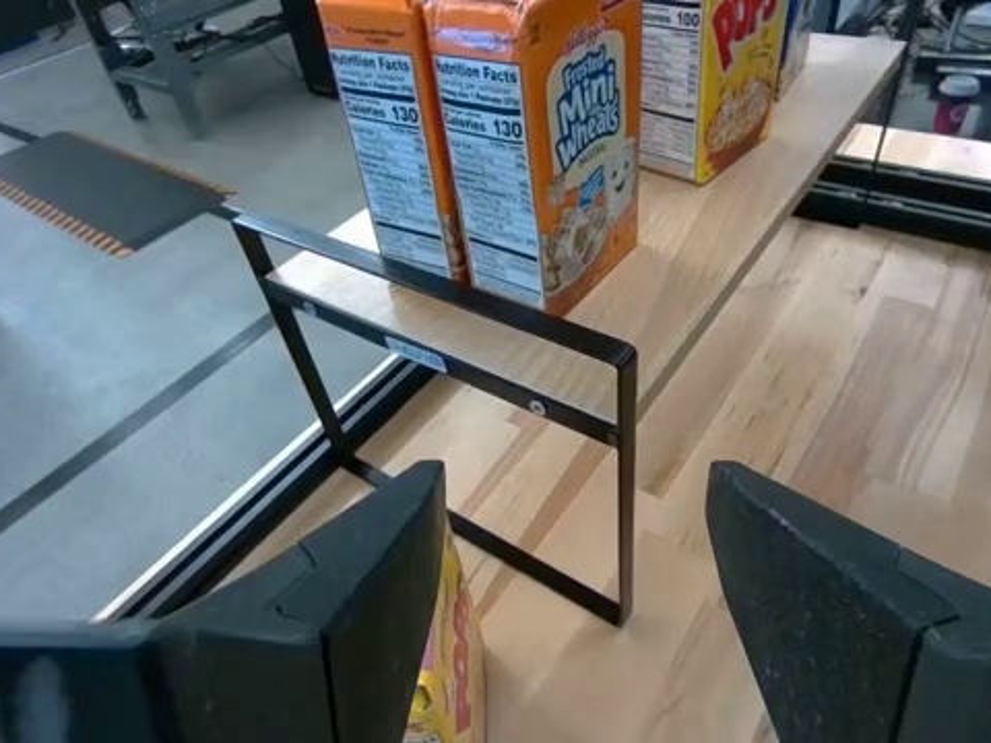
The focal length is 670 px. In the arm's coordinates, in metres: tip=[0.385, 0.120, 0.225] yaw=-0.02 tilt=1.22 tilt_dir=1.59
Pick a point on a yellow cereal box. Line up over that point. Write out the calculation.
Yellow cereal box: at (711, 38)
Spot straight below the gripper: below the picture
Gap right in the picture ~ 0.073 m
Gap up in the picture ~ 0.253 m
Picture right, in the arm's axes = (cos(yaw), sin(yaw)) = (cos(-0.02), sin(-0.02)) = (1.000, -0.020)
Picture up, in the arm's axes = (-sin(yaw), cos(yaw)) = (0.020, 1.000)
Move = gap right * picture right + gap up * picture up = 0.073 * (1.000, -0.020) + 0.253 * (0.020, 1.000) = (0.078, 0.252) m
New position = tip + move = (0.385, 0.120) + (0.078, 0.252) = (0.463, 0.372) m
Distance to move = sqrt(0.078**2 + 0.252**2) = 0.264 m
Lined up before the move (within 0.02 m)? 0.264 >= 0.02, so no
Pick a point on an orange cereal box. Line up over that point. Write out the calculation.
Orange cereal box: at (535, 58)
Spot straight below the gripper: below the picture
Gap right in the picture ~ -0.004 m
Gap up in the picture ~ 0.153 m
Picture right, in the arm's axes = (cos(yaw), sin(yaw)) = (cos(-0.02), sin(-0.02)) = (1.000, -0.020)
Picture up, in the arm's axes = (-sin(yaw), cos(yaw)) = (0.020, 1.000)
Move = gap right * picture right + gap up * picture up = -0.004 * (1.000, -0.020) + 0.153 * (0.020, 1.000) = (-0.001, 0.153) m
New position = tip + move = (0.385, 0.120) + (-0.001, 0.153) = (0.384, 0.273) m
Distance to move = sqrt((-0.001)**2 + 0.153**2) = 0.153 m
Lined up before the move (within 0.02 m)? 0.153 >= 0.02, so no
